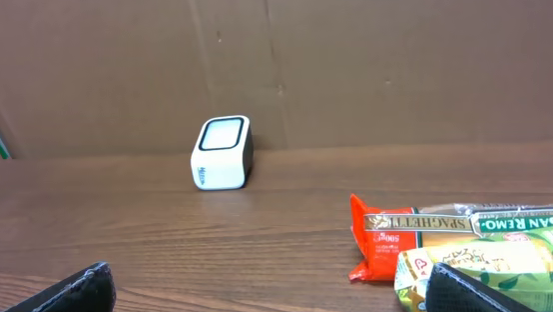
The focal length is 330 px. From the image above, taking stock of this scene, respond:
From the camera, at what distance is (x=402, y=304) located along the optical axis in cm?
27.1

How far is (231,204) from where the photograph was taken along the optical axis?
0.498 metres

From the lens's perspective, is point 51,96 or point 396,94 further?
point 51,96

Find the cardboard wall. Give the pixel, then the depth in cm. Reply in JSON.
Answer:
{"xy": [401, 53], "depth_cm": 53.7}

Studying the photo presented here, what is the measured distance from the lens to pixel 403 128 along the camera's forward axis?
0.589 metres

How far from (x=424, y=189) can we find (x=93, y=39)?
701mm

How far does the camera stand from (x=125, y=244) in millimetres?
440

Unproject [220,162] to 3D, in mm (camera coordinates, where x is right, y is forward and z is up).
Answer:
(-91, 523, -11)

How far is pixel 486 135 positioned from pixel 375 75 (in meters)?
0.215

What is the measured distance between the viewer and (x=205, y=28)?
605 millimetres

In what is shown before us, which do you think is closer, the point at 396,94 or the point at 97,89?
the point at 396,94

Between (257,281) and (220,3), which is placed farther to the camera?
(220,3)

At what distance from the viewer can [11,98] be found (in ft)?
2.686

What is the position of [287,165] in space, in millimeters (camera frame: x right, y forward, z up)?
(21, 592, -18)

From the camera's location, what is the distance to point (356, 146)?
0.625 meters

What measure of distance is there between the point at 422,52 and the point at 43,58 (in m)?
0.807

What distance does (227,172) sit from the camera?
52.8 centimetres

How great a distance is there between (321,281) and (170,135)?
20.53 inches
